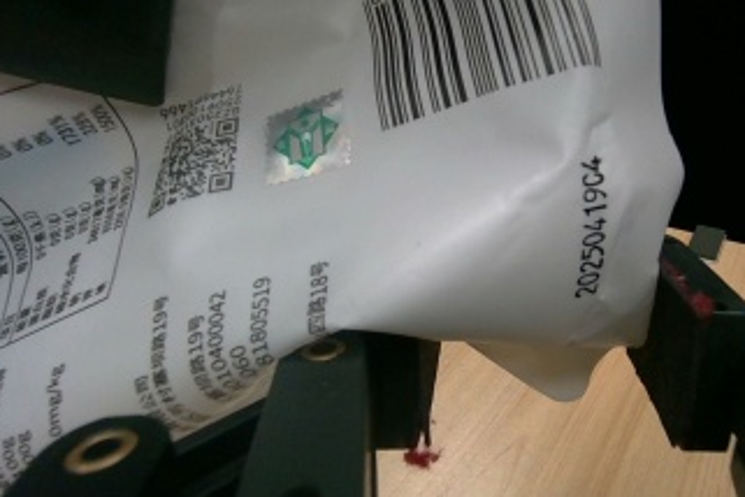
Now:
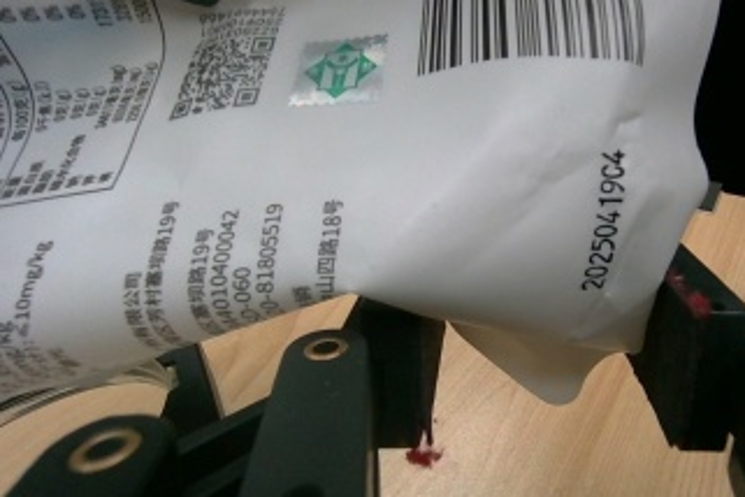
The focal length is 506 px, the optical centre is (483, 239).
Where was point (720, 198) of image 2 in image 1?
[723, 247]
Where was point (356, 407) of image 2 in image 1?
on the gripper
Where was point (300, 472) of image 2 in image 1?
on the gripper
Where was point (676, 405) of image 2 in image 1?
on the gripper
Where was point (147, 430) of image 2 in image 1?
on the gripper
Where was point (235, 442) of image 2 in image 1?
on the gripper
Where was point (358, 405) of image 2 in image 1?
on the gripper
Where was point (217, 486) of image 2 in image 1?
on the gripper
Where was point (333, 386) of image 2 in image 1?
on the gripper
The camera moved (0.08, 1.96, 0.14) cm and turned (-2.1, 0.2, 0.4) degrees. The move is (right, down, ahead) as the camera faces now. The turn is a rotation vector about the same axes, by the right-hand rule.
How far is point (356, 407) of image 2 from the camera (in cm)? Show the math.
In image 1: it moves with the camera, so can't triangulate
Depth ≈ 5.6 cm
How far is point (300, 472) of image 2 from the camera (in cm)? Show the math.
In image 1: it moves with the camera, so can't triangulate
Depth ≈ 4.8 cm
